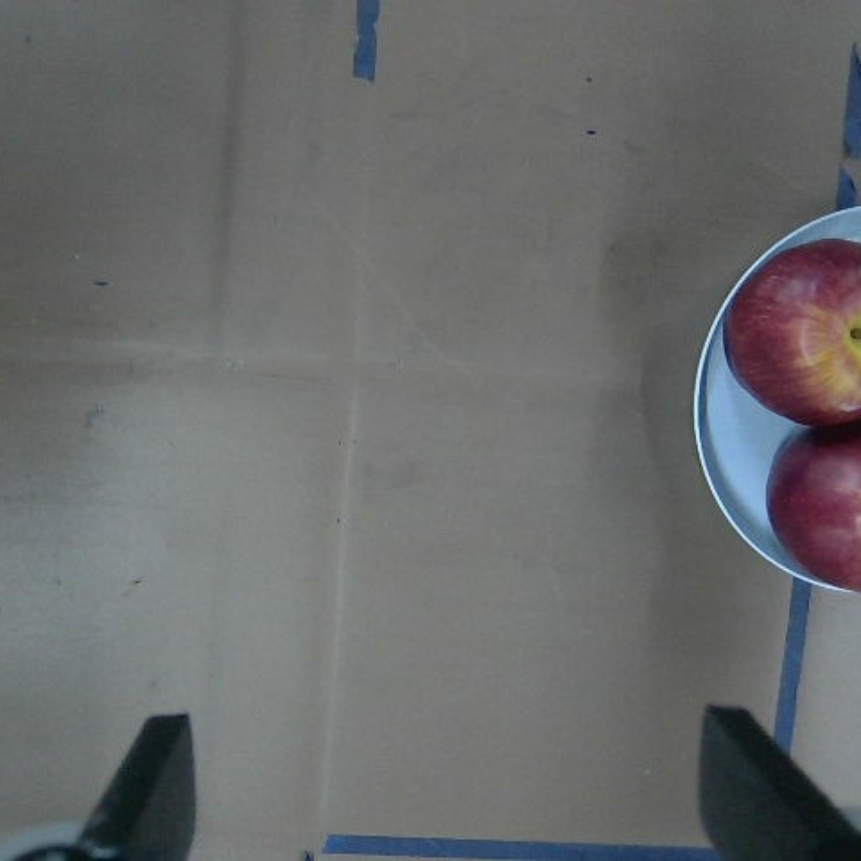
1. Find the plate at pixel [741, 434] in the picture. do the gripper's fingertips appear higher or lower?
lower
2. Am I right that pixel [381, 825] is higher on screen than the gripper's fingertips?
no
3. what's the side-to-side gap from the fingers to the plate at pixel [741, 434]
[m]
0.160 meters right
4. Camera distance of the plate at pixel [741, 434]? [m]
about 0.402 meters
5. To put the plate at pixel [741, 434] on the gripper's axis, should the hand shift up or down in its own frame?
up
